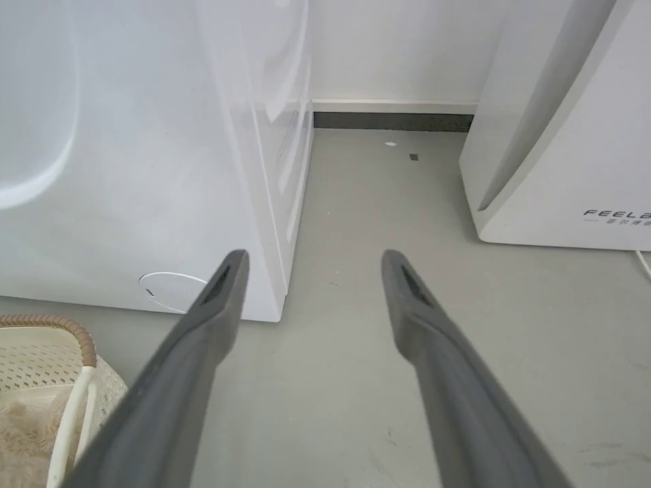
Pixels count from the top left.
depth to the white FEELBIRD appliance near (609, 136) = 36.9 cm
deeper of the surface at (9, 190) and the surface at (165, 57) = the surface at (9, 190)
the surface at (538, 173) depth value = 42.5 cm
